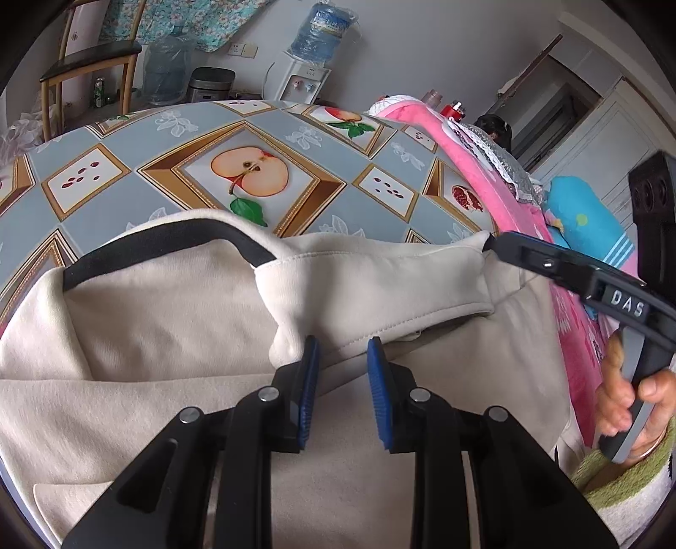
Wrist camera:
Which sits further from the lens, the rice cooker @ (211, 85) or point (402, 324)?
rice cooker @ (211, 85)
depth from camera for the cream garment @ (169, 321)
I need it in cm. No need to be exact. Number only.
10
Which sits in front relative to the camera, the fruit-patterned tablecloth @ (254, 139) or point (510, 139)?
fruit-patterned tablecloth @ (254, 139)
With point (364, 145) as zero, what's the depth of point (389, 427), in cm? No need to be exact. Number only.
-24
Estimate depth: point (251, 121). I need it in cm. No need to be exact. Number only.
23
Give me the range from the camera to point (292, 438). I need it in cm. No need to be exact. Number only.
6
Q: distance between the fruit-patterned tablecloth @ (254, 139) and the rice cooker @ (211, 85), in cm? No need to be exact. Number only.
115
